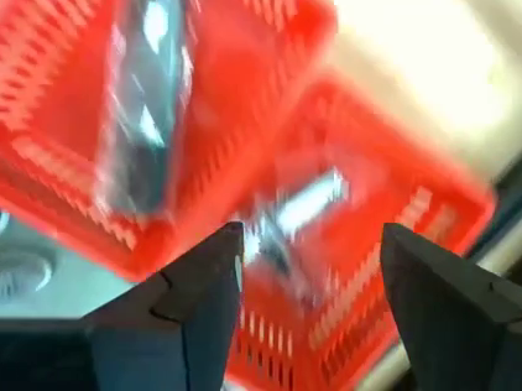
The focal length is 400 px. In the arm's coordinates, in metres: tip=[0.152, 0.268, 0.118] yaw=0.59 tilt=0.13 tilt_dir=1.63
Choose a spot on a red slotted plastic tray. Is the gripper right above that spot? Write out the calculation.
Red slotted plastic tray: pixel (29, 108)
Going straight down, the gripper lands at: (278, 147)
Gap right in the picture ≈ -0.131 m
Gap up in the picture ≈ 0.024 m
Picture right, in the arm's axes = (cos(yaw), sin(yaw)) = (cos(0.59), sin(0.59)) = (0.831, 0.556)
Picture up, in the arm's axes = (-sin(yaw), cos(yaw)) = (-0.556, 0.831)
Move = gap right · picture right + gap up · picture up = -0.131 · (0.831, 0.556) + 0.024 · (-0.556, 0.831) = (-0.122, -0.053) m
Goal = tip + move = (0.152, 0.268) + (-0.122, -0.053) = (0.030, 0.215) m
Distance to move = √((-0.122)² + (-0.053)²) = 0.133 m
Lined up (within 0.02 m)? 0.133 ≥ 0.02, so no
